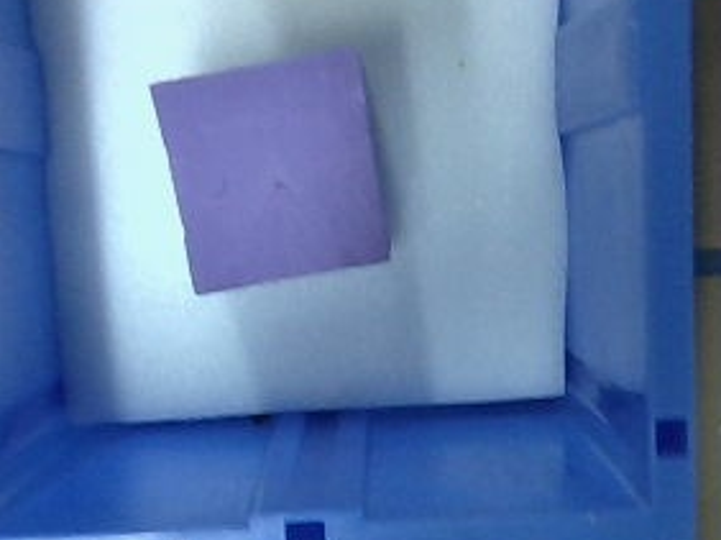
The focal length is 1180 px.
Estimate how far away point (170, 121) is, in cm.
33.1
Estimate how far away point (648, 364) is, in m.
0.300
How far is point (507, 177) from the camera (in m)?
0.389
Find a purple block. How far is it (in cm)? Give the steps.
Location: (272, 152)
Edge pixels: (255, 68), (293, 275)
Size in the image = sqrt((293 - 255)**2 + (275 - 68)**2) = 210 px
Physical size ~ 5.8 cm
Distance from the camera = focal length * physical size / size in the image = 1180 * 5.8 / 210 = 32.6 cm
